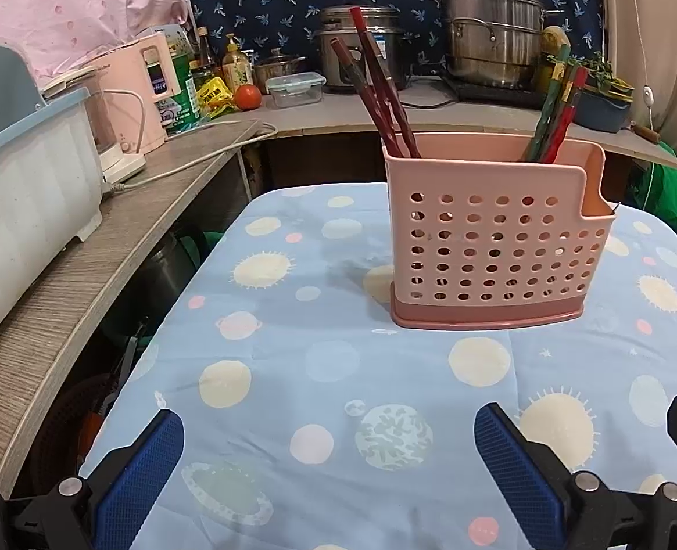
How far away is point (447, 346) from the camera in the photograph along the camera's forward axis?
275mm

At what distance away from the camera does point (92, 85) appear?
17.66 inches

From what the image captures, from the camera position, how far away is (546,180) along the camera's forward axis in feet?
0.652

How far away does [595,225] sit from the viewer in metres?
0.219

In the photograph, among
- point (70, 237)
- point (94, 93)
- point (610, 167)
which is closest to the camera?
point (70, 237)

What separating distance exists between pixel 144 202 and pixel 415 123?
0.507 meters

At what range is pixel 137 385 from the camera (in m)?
0.272

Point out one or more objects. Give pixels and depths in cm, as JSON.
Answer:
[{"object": "caddy", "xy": [486, 239], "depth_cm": 23.5}, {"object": "table", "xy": [265, 509], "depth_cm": 18.8}, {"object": "shelf", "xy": [440, 117], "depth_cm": 68.2}, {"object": "wooden counter", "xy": [50, 322], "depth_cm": 25.2}]

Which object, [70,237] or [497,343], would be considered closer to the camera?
[497,343]

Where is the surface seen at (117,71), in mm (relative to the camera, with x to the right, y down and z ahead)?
(-412, -400, 504)

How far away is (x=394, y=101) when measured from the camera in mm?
223

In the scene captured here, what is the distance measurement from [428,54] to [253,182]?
790 mm

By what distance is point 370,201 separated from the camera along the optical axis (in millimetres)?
475

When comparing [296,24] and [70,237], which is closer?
[70,237]

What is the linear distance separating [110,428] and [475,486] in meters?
0.287

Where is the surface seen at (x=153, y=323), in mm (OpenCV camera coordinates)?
(-323, 80, 562)

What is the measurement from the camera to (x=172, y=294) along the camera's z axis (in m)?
0.603

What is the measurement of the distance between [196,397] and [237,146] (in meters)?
0.426
